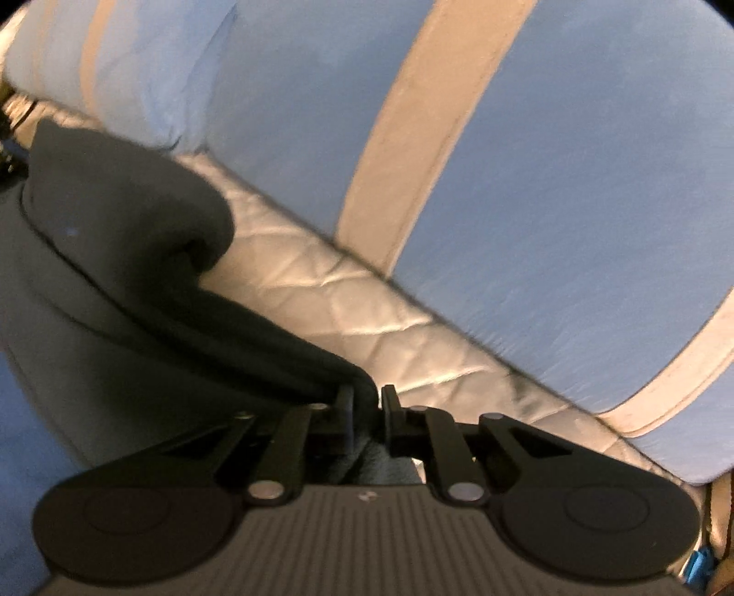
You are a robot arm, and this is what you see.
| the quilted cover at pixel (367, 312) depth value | 21.0 cm. |
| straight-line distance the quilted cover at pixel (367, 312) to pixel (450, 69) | 15.2 cm. |
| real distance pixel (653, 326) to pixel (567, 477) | 18.0 cm. |
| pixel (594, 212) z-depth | 15.1 cm. |
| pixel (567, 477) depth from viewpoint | 5.4 cm. |
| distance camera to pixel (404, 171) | 19.0 cm. |
